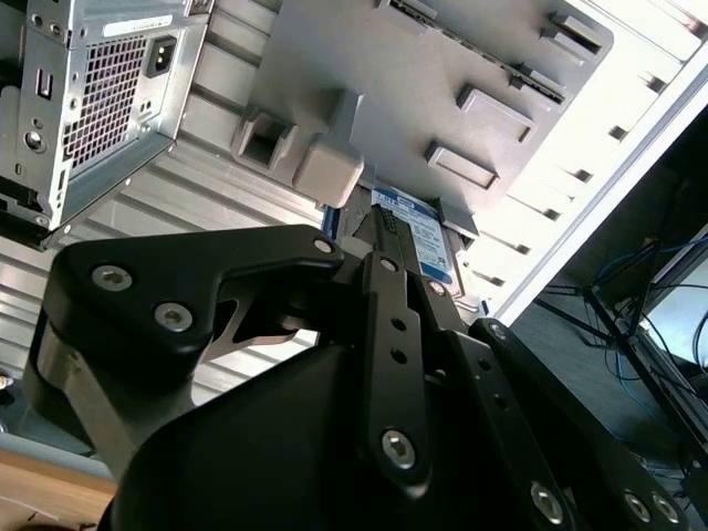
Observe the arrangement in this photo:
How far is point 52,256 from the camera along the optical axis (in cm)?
41.6

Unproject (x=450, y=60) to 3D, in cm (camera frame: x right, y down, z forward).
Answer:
(6.9, -14.3, 30.7)

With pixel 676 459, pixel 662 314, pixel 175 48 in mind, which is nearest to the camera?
pixel 175 48

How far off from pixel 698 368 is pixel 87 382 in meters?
1.736

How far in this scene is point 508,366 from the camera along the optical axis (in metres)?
0.106

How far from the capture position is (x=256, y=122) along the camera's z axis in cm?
31.5

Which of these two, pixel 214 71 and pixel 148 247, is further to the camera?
pixel 214 71

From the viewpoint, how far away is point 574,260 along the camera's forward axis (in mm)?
1301

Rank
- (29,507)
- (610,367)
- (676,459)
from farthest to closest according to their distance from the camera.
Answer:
(676,459) → (610,367) → (29,507)

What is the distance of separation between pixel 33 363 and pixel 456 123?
1.008 ft

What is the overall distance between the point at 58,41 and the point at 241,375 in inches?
15.26

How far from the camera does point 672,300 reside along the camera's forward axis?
1206 millimetres

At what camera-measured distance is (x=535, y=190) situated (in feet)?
1.189

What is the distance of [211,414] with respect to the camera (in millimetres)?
64

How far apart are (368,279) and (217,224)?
1.026ft

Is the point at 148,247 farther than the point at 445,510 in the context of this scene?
Yes

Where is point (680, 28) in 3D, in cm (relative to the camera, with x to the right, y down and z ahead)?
(22.4, -16.0, 29.6)

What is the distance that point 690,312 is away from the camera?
122.5cm

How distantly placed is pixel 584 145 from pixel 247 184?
0.274 m

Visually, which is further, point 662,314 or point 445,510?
point 662,314

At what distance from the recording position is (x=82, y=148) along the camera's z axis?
241 mm

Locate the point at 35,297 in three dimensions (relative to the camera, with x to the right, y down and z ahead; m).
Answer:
(-0.322, 0.035, 0.441)

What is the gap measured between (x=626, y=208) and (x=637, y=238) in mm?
111
